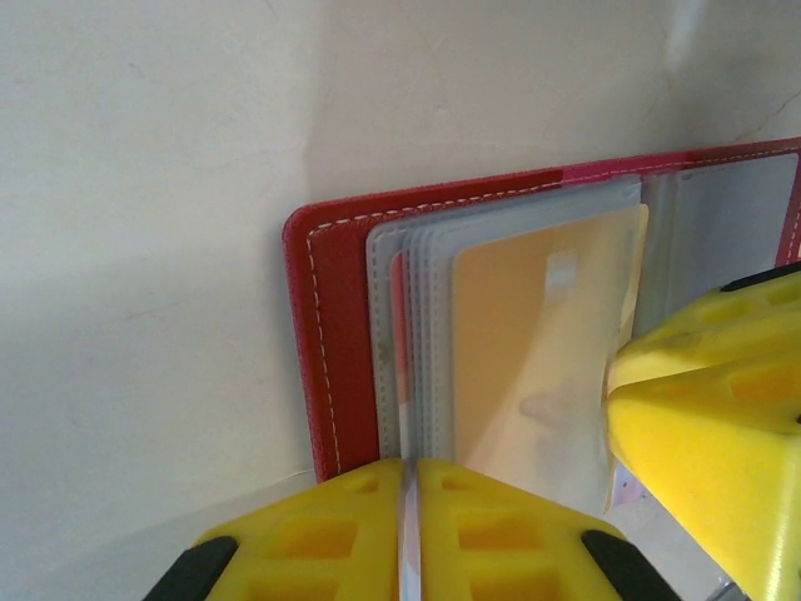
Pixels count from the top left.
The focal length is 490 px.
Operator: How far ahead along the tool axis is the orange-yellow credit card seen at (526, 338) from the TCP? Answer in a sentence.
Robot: In the gripper's forward direction, the gap from the tips to the orange-yellow credit card seen at (526, 338) measures 0.014 m.
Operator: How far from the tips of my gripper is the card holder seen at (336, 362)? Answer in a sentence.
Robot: Right now, the card holder seen at (336, 362) is 0.031 m from the gripper tips.
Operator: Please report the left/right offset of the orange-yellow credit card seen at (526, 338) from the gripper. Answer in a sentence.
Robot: Measured sideways from the fingers, the position of the orange-yellow credit card seen at (526, 338) is 0.023 m right.
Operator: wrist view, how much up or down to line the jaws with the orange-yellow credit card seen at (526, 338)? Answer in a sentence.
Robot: The tool-frame vertical offset from the gripper line to the orange-yellow credit card seen at (526, 338) comes out to 0.024 m up.
